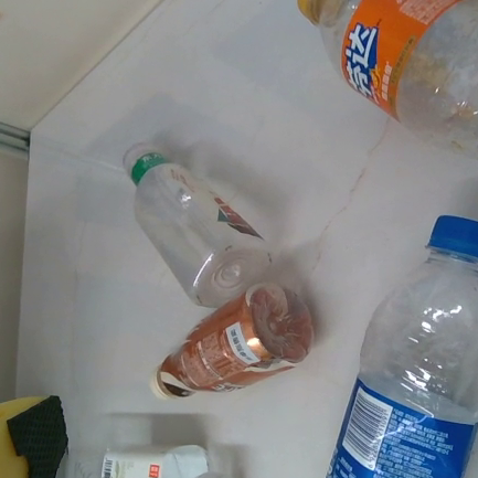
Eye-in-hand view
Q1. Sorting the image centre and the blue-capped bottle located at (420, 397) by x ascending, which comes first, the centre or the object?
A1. the centre

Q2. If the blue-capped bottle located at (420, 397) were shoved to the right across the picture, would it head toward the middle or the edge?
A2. the edge

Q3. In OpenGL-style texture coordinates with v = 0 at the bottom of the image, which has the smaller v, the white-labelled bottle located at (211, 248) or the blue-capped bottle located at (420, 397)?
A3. the blue-capped bottle

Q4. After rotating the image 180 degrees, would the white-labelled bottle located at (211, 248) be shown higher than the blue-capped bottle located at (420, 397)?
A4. no

